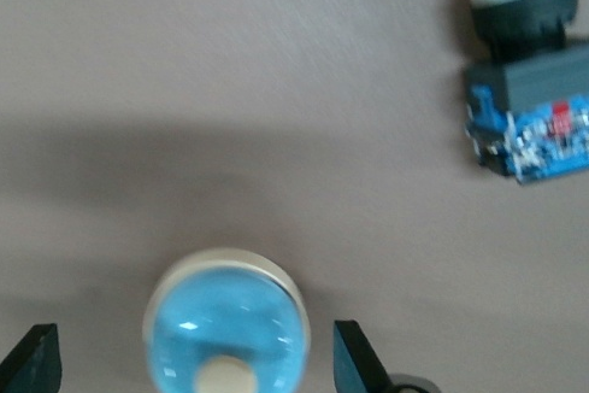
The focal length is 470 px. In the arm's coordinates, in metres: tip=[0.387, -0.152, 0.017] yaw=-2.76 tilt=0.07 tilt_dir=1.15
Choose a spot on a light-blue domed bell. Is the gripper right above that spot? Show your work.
Light-blue domed bell: at (224, 352)
Going straight down, the gripper lands at: (195, 330)
Error right in the image ≈ 0.010 m
Error up in the image ≈ -0.004 m
Image right, in the arm's axes = (cos(yaw), sin(yaw)) = (cos(-2.76), sin(-2.76)) = (-0.928, -0.372)
Image up, in the arm's axes = (-sin(yaw), cos(yaw)) = (0.372, -0.928)
Move = error right × image right + error up × image up = 0.010 × (-0.928, -0.372) + (-0.004) × (0.372, -0.928) = (-0.011, 0.000) m
Goal = tip + move = (0.387, -0.152) + (-0.011, 0.000) = (0.376, -0.152) m
Distance to move = √((-0.011)² + 0.000²) = 0.011 m
Lined up (within 0.02 m)? 0.011 < 0.02, so yes
